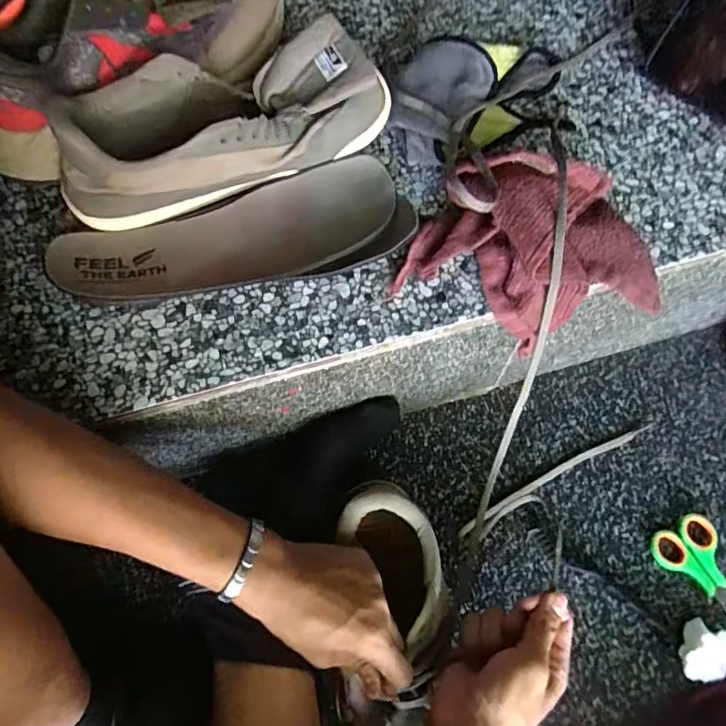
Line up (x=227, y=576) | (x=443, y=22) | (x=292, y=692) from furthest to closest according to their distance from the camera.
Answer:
(x=443, y=22), (x=292, y=692), (x=227, y=576)

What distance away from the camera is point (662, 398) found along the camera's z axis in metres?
0.555

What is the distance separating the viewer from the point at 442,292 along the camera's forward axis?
1.358 ft

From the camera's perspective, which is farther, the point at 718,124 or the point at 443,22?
the point at 443,22

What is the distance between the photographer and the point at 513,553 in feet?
1.635

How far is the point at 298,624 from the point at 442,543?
7.07 inches

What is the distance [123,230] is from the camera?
0.431 m

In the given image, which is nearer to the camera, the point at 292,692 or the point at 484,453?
the point at 292,692

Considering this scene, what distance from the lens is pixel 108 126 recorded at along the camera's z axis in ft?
1.378

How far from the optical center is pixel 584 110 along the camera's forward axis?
0.488 metres

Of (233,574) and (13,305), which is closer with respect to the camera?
(233,574)

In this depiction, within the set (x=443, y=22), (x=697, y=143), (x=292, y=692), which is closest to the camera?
(x=292, y=692)

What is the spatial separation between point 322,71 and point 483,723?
50.7 centimetres

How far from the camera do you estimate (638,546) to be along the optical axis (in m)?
0.497

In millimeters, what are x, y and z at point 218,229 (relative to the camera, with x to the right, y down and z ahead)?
(-121, -112, 435)

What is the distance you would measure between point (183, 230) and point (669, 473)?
1.699ft

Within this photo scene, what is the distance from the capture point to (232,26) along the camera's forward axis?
461 millimetres

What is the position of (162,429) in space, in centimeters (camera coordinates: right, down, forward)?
(-16.2, 5.4, 41.8)

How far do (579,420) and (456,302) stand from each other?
0.235m

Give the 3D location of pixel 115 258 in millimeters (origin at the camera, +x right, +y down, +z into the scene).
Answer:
(-200, -85, 421)

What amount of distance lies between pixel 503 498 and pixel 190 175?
407 millimetres

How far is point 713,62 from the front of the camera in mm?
459

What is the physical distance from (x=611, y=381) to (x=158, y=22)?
553 millimetres
